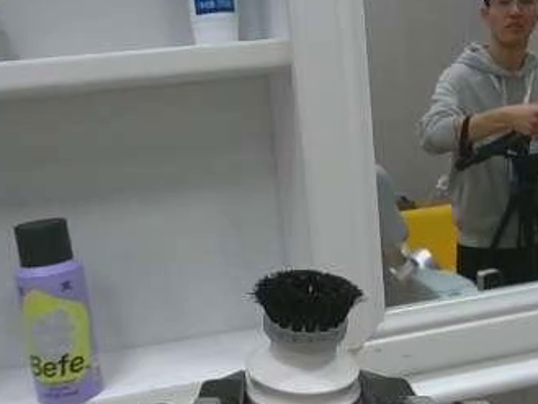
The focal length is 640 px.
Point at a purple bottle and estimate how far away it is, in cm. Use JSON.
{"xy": [51, 278], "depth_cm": 36.8}
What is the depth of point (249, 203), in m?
0.473
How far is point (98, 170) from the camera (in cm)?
44.5
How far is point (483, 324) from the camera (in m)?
0.429
